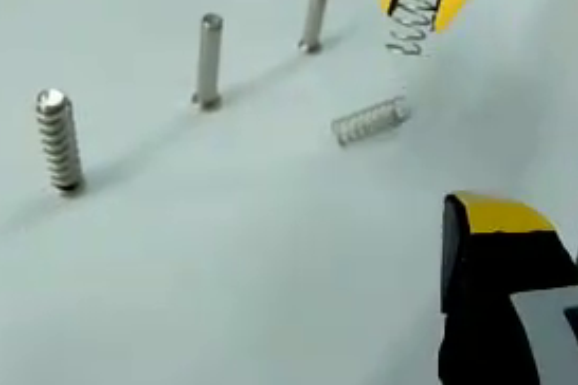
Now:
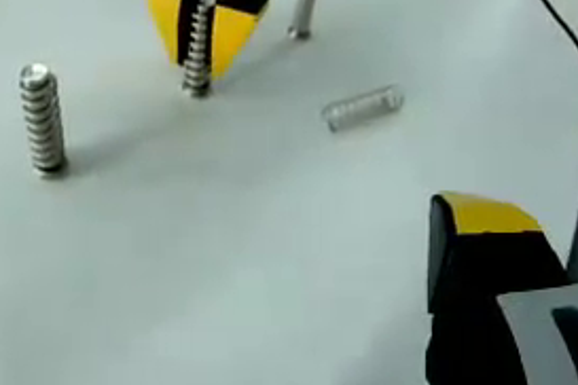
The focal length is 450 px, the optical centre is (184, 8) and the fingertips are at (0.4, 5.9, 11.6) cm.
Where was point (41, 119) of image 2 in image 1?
[57, 141]
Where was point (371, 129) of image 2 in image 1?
[379, 142]
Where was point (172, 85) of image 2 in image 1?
[182, 101]
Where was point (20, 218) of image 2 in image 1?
[38, 236]
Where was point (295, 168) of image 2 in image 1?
[304, 181]
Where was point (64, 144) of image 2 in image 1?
[80, 164]
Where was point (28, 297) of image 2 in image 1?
[45, 309]
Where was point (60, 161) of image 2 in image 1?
[76, 180]
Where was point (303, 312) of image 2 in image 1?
[315, 319]
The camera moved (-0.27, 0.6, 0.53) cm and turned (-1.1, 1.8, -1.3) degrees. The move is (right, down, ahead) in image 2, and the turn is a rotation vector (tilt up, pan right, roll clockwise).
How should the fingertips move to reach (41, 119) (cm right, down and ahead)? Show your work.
In image 1: (57, 141)
Lens distortion: too large to triangulate
Depth by eye ≈ 17.3 cm
Right of the camera ≈ -5.8 cm
Down from the camera ≈ 4.5 cm
Offset = (right, down, depth) - fingertips = (-5.8, 4.5, 17.3) - (0.4, 5.9, 11.6) = (-6.2, -1.4, 5.7) cm
Would the fingertips close on that exact spot? no
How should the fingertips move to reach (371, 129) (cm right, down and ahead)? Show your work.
In image 1: (379, 142)
Lens distortion: too large to triangulate
Depth by eye ≈ 23.1 cm
Right of the camera ≈ 10.5 cm
Down from the camera ≈ 6.9 cm
Offset = (right, down, depth) - fingertips = (10.5, 6.9, 23.1) - (0.4, 5.9, 11.6) = (10.1, 1.0, 11.5) cm
Would the fingertips close on that exact spot? no
